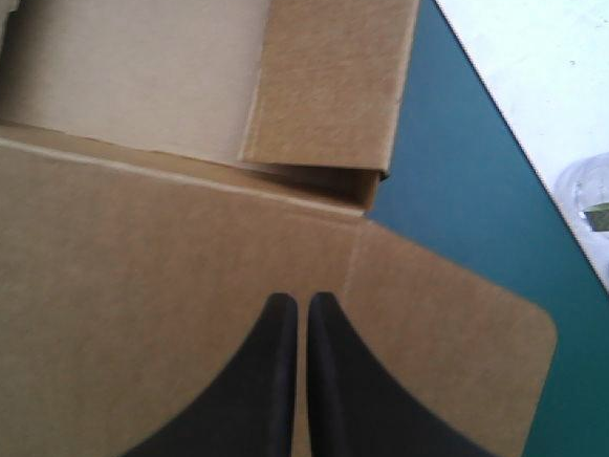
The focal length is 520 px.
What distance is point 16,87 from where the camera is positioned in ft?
1.061

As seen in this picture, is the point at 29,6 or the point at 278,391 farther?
the point at 29,6

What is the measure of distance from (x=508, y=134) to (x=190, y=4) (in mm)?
220

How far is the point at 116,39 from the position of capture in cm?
32.5

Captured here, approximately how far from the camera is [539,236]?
0.329 meters

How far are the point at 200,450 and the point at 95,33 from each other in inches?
12.79

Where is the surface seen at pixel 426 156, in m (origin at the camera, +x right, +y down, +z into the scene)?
(0.077, -0.046, 0.329)

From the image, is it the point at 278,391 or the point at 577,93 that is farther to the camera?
the point at 577,93

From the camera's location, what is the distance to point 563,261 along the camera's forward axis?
0.329m

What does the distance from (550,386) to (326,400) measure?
294 mm

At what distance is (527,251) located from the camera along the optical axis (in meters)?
0.328

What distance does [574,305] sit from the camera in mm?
328

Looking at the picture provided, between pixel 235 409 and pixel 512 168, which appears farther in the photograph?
pixel 512 168

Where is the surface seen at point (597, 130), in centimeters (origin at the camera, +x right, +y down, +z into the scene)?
(19.0, -6.4, 33.9)

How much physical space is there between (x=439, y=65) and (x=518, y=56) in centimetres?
5.4

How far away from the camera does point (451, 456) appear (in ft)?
0.209

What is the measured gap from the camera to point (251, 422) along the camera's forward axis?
0.071 meters
